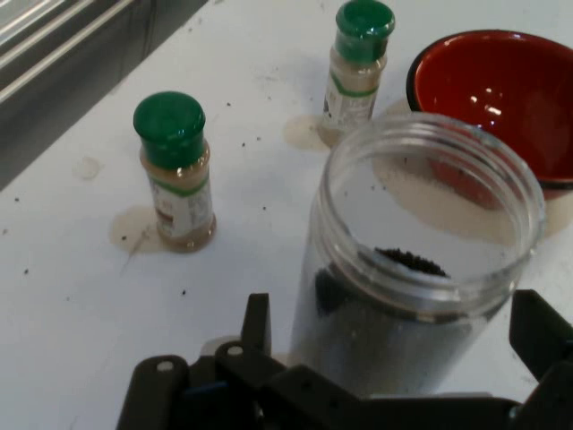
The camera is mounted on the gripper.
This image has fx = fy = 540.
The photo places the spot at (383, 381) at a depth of 0.186 metres.
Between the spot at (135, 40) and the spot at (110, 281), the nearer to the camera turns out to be the spot at (110, 281).
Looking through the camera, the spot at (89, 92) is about 0.765 metres away.
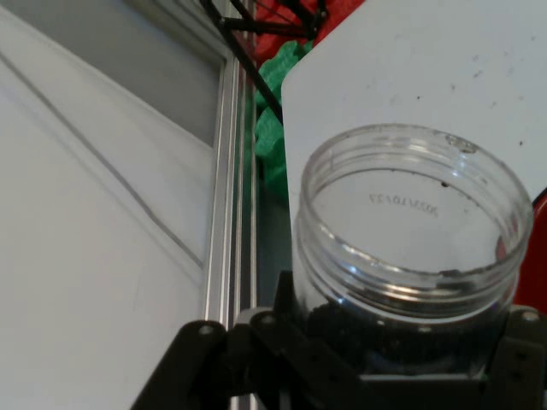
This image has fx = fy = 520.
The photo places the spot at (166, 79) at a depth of 0.990 metres.
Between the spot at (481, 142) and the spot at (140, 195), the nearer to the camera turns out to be the spot at (481, 142).
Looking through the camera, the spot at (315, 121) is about 0.701 metres away.
